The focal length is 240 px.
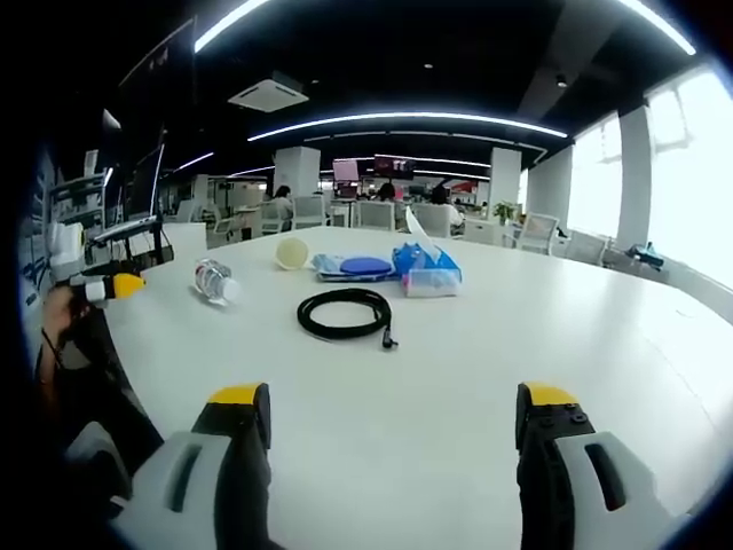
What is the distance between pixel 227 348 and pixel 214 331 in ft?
0.168

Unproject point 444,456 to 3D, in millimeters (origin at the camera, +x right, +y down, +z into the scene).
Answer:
(42, 123, 132)

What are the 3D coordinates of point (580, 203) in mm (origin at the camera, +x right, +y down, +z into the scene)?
(3566, -1399, 3205)

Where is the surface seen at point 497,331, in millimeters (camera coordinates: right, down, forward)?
(156, 72, 307)

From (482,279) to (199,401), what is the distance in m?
0.568

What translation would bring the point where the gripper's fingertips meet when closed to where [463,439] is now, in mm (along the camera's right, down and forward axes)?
(47, 64, 19)

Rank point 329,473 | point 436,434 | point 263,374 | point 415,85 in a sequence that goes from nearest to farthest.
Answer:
point 329,473, point 436,434, point 263,374, point 415,85

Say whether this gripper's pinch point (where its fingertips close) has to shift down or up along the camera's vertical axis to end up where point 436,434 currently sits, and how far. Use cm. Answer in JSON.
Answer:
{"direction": "down", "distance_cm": 6.1}

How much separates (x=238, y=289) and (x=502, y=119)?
197.61 inches

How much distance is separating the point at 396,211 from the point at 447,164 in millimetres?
3473

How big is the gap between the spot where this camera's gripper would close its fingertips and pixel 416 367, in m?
0.113

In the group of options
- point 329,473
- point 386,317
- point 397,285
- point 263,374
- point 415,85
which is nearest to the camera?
point 329,473

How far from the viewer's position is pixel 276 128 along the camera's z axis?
13.575 feet

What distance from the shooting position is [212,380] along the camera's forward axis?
0.173 meters

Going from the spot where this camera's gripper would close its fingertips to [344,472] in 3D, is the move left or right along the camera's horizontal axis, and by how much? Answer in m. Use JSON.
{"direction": "left", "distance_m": 0.038}

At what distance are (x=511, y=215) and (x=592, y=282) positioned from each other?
11.000 feet

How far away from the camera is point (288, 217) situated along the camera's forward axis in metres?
3.744

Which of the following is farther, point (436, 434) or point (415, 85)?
point (415, 85)

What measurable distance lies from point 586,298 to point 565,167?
519.4 centimetres

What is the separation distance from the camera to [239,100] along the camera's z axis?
8.591ft

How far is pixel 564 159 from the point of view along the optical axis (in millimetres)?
3671

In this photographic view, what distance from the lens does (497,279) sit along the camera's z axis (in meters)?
0.551

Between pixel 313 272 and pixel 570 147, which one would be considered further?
pixel 570 147

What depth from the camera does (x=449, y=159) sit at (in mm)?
5427

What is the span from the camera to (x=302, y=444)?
0.135 metres

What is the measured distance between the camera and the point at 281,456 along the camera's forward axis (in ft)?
0.395

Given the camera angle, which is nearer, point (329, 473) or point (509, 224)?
point (329, 473)
